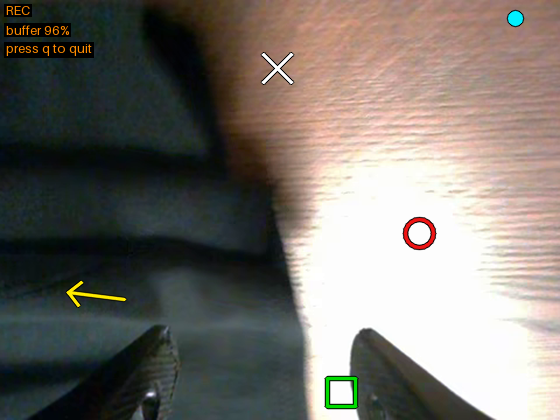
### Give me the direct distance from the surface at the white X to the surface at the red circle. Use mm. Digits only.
67

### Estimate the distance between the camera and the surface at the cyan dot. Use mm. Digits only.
97

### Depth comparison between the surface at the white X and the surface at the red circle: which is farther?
surface at the red circle

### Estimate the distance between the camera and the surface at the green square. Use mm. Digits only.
149

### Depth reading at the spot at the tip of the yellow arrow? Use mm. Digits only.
115

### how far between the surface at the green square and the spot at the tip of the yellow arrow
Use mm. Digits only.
106

